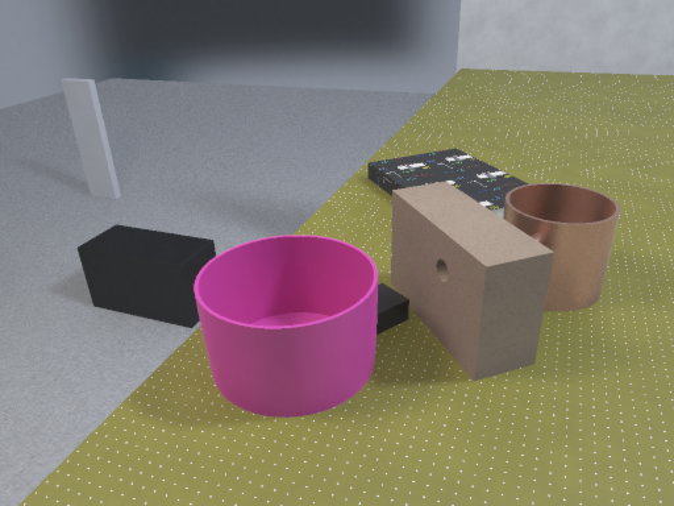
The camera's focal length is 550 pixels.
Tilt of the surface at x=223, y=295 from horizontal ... 88 degrees
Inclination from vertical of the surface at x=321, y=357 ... 1 degree
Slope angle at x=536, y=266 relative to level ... 90 degrees
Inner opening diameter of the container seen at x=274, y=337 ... 121 mm
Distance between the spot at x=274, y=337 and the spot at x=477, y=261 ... 137 mm
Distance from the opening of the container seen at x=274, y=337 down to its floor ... 71 mm
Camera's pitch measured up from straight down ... 62 degrees
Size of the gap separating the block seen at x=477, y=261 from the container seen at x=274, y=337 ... 49 mm
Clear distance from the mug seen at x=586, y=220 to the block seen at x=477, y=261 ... 11 mm
